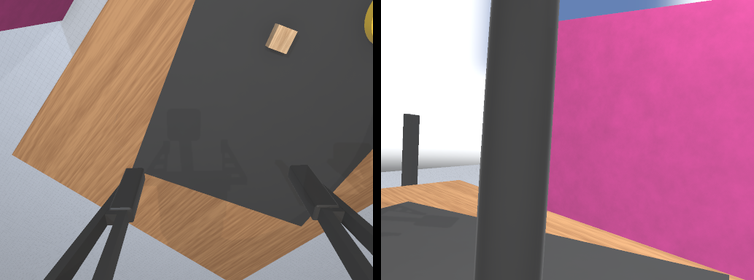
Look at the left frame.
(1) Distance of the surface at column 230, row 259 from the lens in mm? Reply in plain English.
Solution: I'd estimate 633mm.
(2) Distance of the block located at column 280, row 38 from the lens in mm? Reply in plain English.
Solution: I'd estimate 360mm.
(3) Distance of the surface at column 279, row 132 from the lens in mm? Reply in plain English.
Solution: I'd estimate 455mm.
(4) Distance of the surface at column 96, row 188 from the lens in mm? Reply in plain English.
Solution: I'd estimate 531mm.
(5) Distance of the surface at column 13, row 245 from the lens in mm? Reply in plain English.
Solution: I'd estimate 1872mm.
